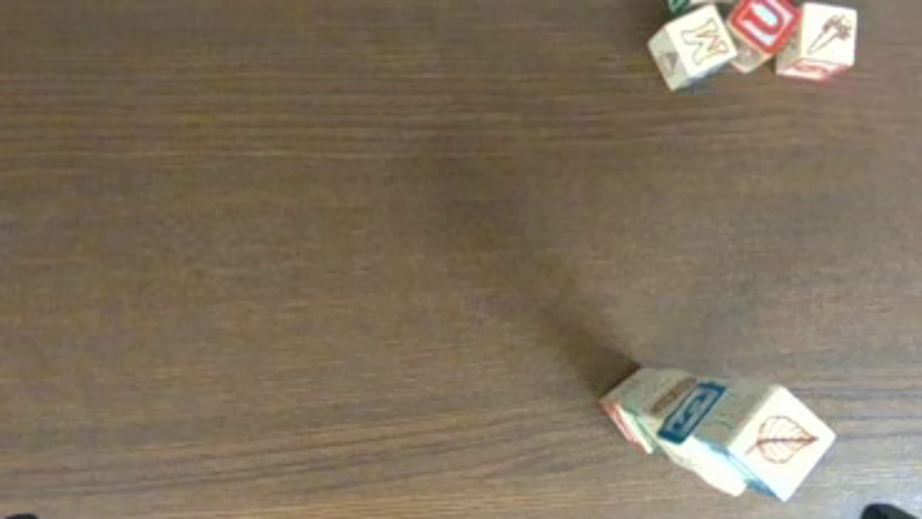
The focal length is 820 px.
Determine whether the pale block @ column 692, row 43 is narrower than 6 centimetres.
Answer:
yes
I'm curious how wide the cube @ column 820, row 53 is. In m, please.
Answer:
0.033 metres
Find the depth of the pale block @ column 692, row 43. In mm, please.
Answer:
420 millimetres
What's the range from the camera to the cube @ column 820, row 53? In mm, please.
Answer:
426 millimetres
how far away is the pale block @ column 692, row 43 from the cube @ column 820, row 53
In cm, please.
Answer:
7.0 centimetres
